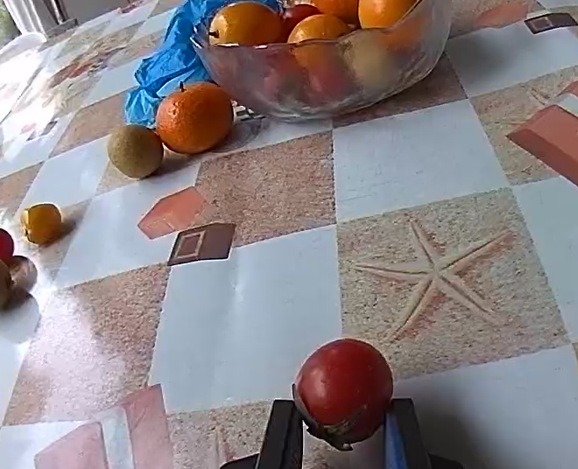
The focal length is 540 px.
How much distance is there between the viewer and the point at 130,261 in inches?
8.35

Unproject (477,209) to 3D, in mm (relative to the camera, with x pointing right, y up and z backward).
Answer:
(62, 9, -170)

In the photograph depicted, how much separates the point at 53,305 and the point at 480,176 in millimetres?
176

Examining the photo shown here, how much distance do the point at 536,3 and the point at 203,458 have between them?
28.3cm

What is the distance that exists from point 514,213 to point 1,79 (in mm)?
656

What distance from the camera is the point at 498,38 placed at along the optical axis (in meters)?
0.250

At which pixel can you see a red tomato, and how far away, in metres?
(344, 390), 0.108 metres

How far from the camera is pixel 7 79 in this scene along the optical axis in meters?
0.584

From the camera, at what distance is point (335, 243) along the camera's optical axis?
18.1 centimetres

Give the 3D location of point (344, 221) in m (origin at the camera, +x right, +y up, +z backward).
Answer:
(0.019, 0.004, -0.187)

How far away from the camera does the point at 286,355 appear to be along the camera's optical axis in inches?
6.05

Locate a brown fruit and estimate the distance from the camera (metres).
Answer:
[136, 151], 0.246 metres

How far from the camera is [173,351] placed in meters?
0.169

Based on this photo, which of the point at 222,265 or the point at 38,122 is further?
the point at 38,122

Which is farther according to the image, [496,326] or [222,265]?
[222,265]

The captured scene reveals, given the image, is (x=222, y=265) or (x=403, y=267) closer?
(x=403, y=267)

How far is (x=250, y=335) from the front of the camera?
164 mm

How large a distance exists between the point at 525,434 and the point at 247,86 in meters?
0.177

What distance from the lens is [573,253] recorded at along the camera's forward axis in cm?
14.3
